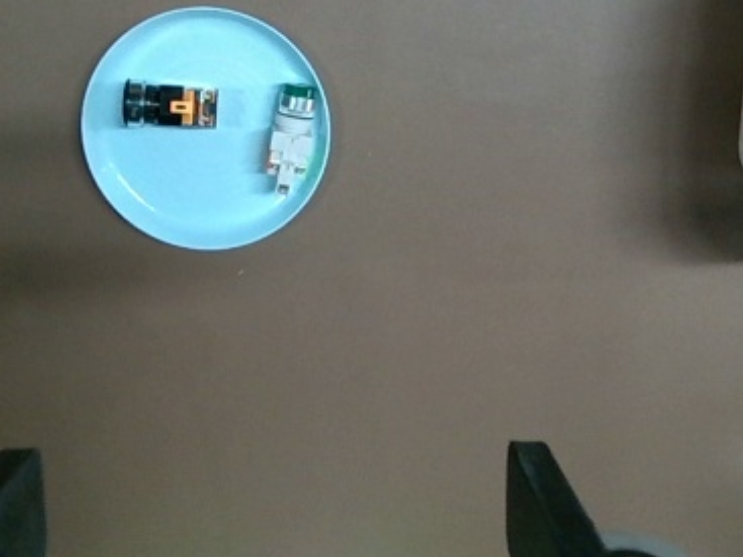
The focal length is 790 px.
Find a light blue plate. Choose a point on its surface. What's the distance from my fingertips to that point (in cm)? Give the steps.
Where the fingertips would meet: pixel (281, 461), depth: about 16.4 cm
Light blue plate: pixel (195, 187), depth: about 60.7 cm
Forward = object depth - fingertip depth = 60.7 - 16.4 = 44.3 cm
Right of the fingertips: about -9.4 cm
Down from the fingertips: about -4.5 cm
Total distance = sqrt(forward^2 + right^2 + down^2) = sqrt(44.3^2 + (-9.4)^2 + (-4.5)^2) = 45.5 cm
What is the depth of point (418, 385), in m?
0.658
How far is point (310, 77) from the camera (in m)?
0.583
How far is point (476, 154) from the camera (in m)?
0.614
